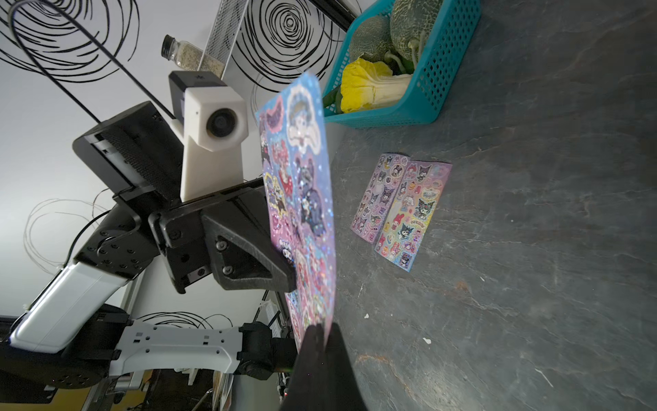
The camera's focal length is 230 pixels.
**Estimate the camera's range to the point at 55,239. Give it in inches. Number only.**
22.0

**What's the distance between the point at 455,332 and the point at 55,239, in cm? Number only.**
86.3

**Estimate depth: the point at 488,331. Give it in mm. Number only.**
253

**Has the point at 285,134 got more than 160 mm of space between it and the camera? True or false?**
False

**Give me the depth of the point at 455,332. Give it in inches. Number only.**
11.1

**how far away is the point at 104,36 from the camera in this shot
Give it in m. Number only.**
0.496

